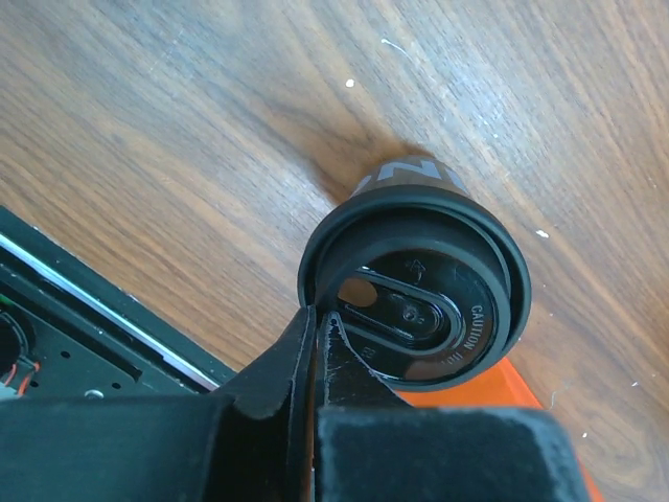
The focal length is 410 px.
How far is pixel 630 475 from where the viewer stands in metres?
0.380

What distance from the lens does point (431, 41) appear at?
0.203m

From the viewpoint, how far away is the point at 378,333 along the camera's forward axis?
15.6cm

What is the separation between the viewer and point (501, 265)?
0.483 ft

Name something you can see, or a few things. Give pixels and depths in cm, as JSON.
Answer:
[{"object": "coffee cup", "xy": [418, 303], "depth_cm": 15.1}]

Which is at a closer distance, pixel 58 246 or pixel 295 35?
pixel 295 35

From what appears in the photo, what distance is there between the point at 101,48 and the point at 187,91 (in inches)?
1.73

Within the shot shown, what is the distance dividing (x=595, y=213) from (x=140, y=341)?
1.039ft

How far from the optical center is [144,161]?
0.745ft

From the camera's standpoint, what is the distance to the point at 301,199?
240mm

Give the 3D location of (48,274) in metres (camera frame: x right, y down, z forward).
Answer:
(-0.190, 0.013, 0.262)

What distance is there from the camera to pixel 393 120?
22.1 cm

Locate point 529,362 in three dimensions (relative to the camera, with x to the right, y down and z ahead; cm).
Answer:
(14.3, 8.2, 30.8)

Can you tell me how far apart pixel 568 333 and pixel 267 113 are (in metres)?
0.257

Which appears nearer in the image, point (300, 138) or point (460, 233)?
point (460, 233)

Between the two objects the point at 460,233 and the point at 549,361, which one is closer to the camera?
the point at 460,233

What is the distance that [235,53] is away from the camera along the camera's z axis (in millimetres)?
203

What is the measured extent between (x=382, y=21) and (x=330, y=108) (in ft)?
0.158
